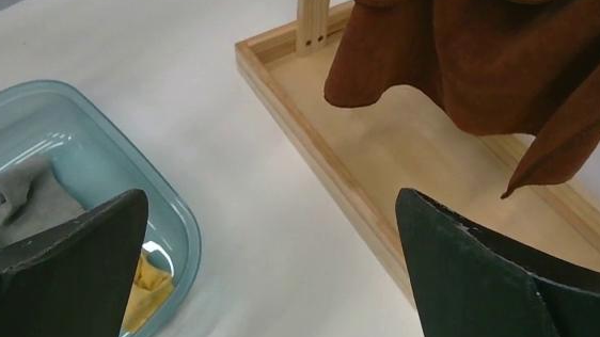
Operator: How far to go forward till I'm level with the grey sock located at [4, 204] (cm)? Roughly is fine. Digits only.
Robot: 16
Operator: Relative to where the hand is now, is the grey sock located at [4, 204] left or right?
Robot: left
